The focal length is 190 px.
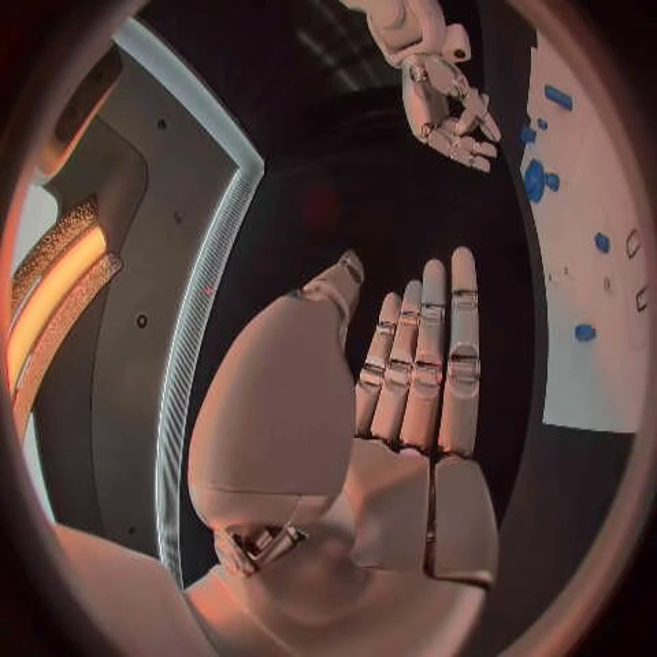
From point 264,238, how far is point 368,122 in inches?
42.79

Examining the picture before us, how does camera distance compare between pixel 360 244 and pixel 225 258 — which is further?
pixel 225 258

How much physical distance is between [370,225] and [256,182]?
57.29 inches

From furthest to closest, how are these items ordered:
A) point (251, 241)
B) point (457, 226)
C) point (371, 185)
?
point (251, 241) > point (371, 185) > point (457, 226)

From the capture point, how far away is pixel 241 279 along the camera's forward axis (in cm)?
115.9

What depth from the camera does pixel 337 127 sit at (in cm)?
123.2

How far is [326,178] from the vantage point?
1.081 meters

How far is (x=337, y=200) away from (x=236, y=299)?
31.92 inches

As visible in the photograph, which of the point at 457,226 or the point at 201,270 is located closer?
the point at 457,226

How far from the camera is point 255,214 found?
1.361 meters

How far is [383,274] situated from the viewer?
2.432 ft

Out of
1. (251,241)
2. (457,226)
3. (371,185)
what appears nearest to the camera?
(457,226)

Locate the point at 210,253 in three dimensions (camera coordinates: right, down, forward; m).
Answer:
(-0.964, -0.468, 1.236)

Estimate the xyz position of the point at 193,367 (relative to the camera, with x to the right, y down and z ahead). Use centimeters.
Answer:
(-99.7, 23.0, 110.4)

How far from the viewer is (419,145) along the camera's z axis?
80.8 centimetres

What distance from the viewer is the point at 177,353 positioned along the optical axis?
40.68 inches

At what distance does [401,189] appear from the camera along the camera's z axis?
2.637 ft

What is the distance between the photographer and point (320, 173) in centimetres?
112.5

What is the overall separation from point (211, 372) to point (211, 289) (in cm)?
53.5

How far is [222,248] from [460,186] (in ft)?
5.366

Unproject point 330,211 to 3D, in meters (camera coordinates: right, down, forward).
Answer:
(-0.008, -0.528, 0.972)

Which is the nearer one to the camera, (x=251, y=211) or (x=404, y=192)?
(x=404, y=192)

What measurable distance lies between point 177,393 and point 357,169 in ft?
5.613
